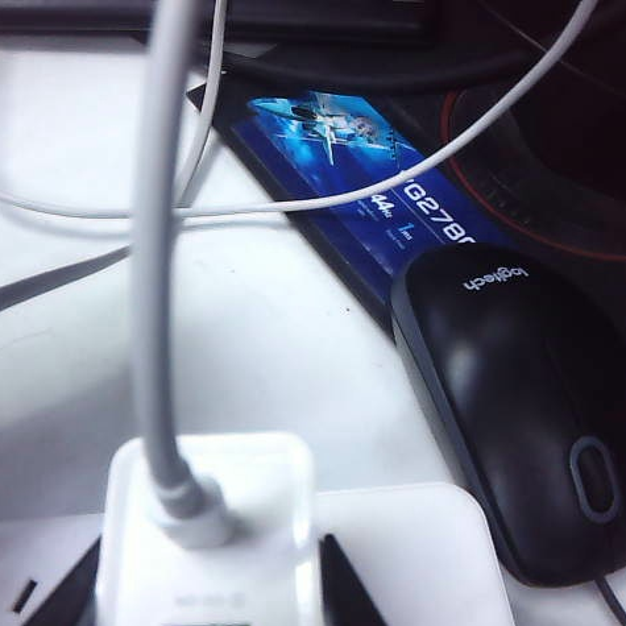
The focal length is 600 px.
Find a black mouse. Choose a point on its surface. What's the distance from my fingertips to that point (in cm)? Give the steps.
Where the fingertips would meet: at (217, 547), depth ≈ 9.6 cm
Black mouse: at (543, 407), depth ≈ 15.0 cm
Forward = object depth - fingertip depth = 15.0 - 9.6 = 5.4 cm
Right of the fingertips ≈ 7.6 cm
Down from the fingertips ≈ -1.4 cm
Distance = √(forward² + right² + down²) = √(5.4² + 7.6² + (-1.4)²) = 9.4 cm
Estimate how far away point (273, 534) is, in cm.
8.9
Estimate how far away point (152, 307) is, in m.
0.07
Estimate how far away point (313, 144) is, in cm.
22.2
